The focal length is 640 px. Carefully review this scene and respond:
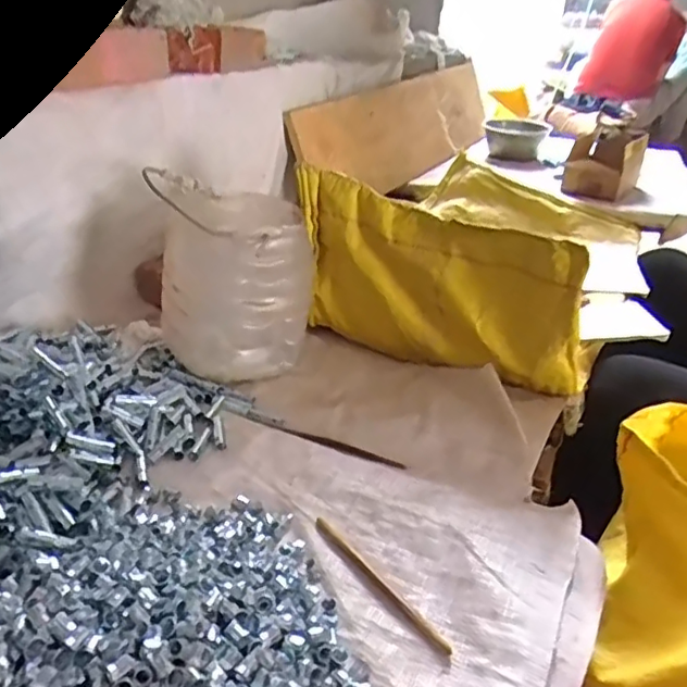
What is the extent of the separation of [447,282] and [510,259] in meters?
0.070

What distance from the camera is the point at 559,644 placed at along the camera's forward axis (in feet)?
1.385

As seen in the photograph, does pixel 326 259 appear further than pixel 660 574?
Yes

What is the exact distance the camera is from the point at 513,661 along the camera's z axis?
0.400m

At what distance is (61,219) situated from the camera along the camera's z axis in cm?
66.6

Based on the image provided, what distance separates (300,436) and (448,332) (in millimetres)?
192

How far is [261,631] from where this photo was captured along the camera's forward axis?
388 millimetres

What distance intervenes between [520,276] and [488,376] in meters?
0.116

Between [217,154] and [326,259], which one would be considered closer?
[326,259]

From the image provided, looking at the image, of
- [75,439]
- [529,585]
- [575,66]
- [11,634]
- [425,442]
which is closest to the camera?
[11,634]

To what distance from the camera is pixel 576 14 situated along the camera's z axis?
189.8 centimetres

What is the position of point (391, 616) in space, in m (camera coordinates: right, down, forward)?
(0.033, 0.187, 0.435)

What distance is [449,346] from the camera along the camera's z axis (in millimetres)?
688

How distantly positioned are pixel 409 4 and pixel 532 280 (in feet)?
2.838

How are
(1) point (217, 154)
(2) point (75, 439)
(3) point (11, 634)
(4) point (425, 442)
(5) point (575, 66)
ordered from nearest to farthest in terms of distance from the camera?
1. (3) point (11, 634)
2. (2) point (75, 439)
3. (4) point (425, 442)
4. (1) point (217, 154)
5. (5) point (575, 66)

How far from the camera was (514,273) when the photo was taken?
61.2cm

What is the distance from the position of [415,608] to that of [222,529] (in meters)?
0.152

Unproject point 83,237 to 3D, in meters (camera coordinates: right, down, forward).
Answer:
(-0.288, -0.117, 0.704)

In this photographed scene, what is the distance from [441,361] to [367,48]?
27.01 inches

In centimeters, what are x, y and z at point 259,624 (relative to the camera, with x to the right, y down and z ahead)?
(-5.2, 17.3, 39.2)

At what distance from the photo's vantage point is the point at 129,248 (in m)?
0.803

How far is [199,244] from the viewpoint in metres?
0.607
